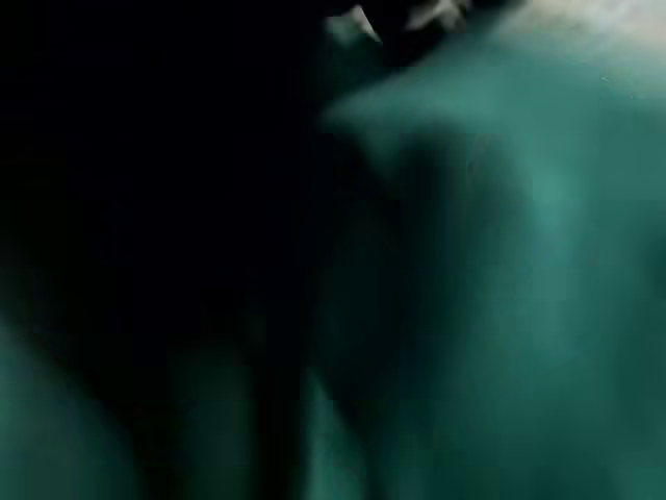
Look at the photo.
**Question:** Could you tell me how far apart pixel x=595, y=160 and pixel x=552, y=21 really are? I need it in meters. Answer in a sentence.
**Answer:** The Euclidean distance from pixel x=595, y=160 to pixel x=552, y=21 measures 0.044 metres.

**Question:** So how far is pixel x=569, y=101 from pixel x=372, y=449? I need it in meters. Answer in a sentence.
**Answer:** Taking depth into account, pixel x=569, y=101 and pixel x=372, y=449 are 0.070 metres apart.

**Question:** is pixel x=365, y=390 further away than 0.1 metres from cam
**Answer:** Nope.

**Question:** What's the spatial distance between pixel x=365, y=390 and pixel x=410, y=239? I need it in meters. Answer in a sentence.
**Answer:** A string stretched from pixel x=365, y=390 to pixel x=410, y=239 would measure 0.028 metres.

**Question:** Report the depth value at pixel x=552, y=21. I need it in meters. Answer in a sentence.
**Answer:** The z-distance from the camera to pixel x=552, y=21 is 0.074 metres.

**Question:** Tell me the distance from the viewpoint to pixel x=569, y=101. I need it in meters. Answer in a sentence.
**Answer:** In camera coordinates, pixel x=569, y=101 has a depth of 0.058 metres.

